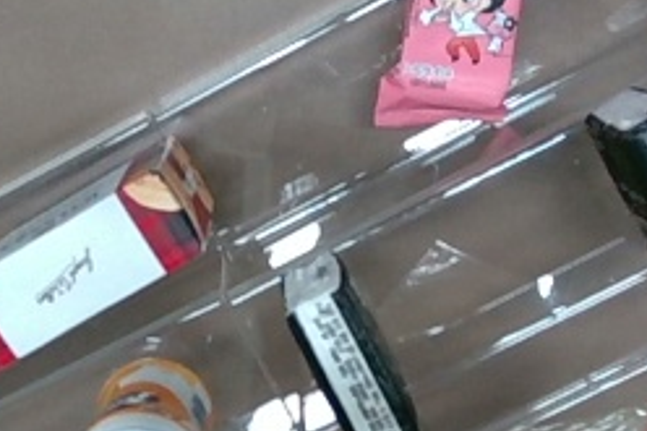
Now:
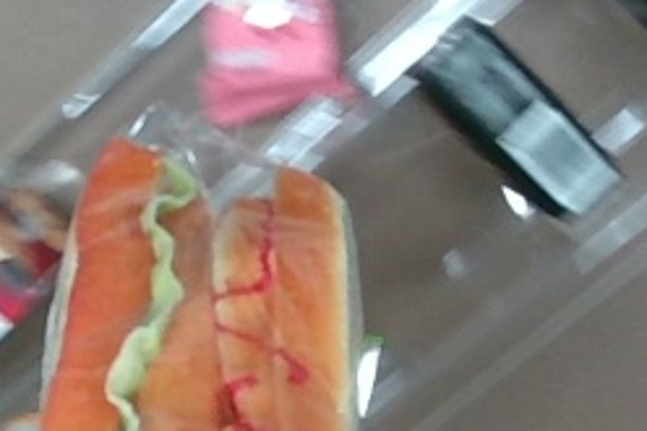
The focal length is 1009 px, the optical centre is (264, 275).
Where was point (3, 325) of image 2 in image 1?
[162, 271]
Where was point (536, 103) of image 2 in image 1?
out of view
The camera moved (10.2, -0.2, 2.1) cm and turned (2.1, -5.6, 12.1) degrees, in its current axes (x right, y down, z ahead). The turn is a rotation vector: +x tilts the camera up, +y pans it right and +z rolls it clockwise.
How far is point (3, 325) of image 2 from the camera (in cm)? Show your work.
Match in image 1: (162, 271)
Lens distortion: small
Corrected for the turn = (162, 271) rotated by (-2.1, 5.6, -12.1) degrees = (266, 319)
Parallax in x = 266 - 3 = 263 px
Pixels from centre = 266 - 264 = 2 px
Depth = (focal length * move right - pixels from centre * move ahead) / parallax = (1009 * 10.2 - 2 * 2.1) / 263 = (10291.8 - 4.2) / 263 = 10287.6 / 263 = 39.1 cm
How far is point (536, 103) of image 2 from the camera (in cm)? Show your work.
Match in image 1: out of view, so can't triangulate
Estimated depth ≈ 33.1 cm
